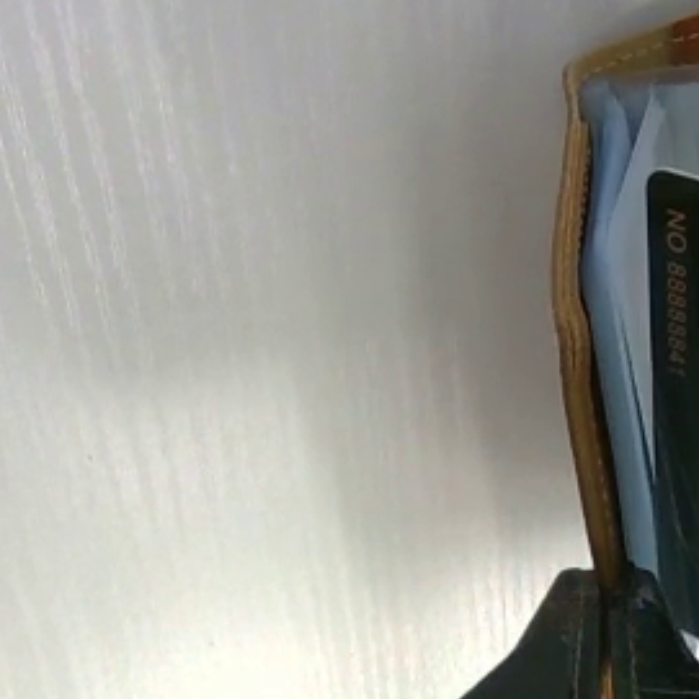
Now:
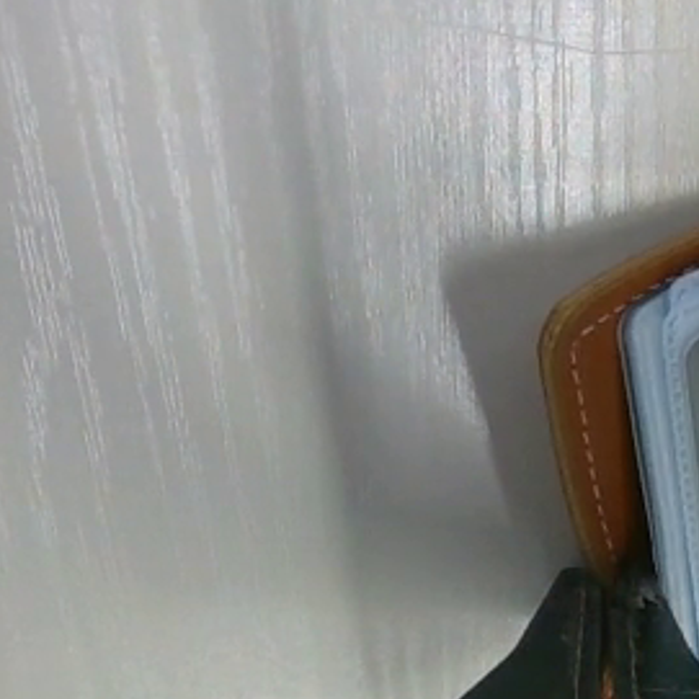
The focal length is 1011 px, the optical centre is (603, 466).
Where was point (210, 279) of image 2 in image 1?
[41, 23]
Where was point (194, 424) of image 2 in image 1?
[36, 145]
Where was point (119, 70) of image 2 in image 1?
out of view
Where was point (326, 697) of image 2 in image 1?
[162, 397]
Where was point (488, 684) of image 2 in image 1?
on the gripper
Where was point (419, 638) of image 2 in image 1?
[238, 352]
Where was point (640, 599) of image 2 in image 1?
on the gripper
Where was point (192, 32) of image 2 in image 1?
out of view
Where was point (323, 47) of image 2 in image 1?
out of view
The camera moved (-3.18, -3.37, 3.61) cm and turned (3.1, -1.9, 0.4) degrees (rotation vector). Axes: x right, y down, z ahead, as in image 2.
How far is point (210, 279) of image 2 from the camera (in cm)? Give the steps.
Match in image 1: (41, 23)
Lens distortion: too large to triangulate
Estimated depth ≈ 11.1 cm
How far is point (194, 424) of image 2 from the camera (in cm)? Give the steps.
Match in image 1: (36, 145)
Lens distortion: too large to triangulate
Estimated depth ≈ 11.7 cm
